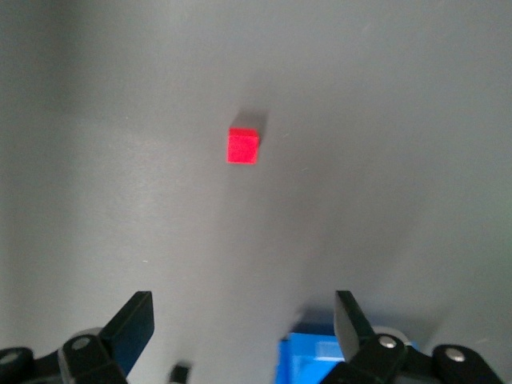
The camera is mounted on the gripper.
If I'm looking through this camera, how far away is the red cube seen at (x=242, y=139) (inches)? About 14.7 inches.
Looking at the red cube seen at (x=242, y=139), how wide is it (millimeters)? Around 36 millimeters, I'd say.
